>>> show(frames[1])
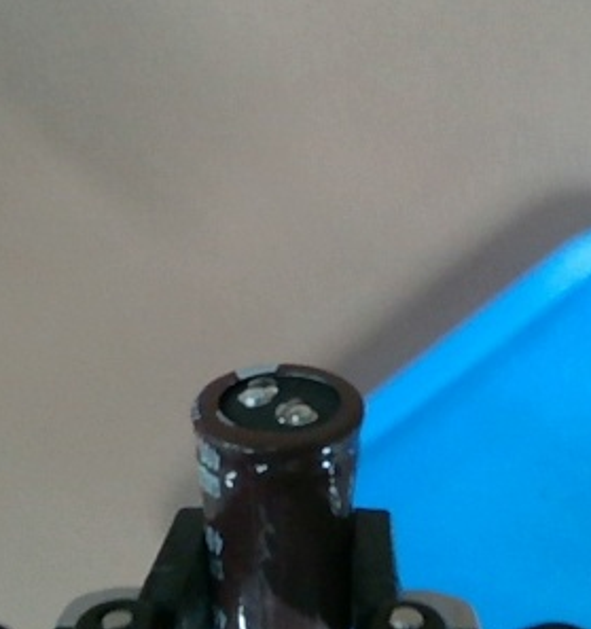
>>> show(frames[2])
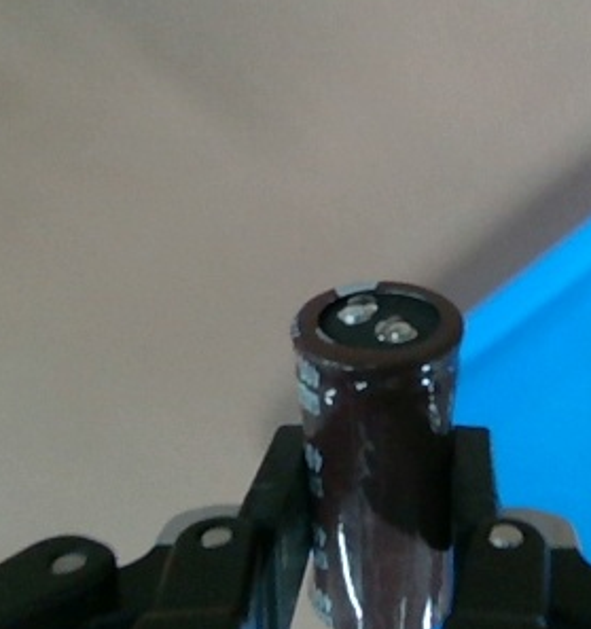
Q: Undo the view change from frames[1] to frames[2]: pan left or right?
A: right
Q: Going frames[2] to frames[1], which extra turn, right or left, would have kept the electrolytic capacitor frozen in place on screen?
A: left
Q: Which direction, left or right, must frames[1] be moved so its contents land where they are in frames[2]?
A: right
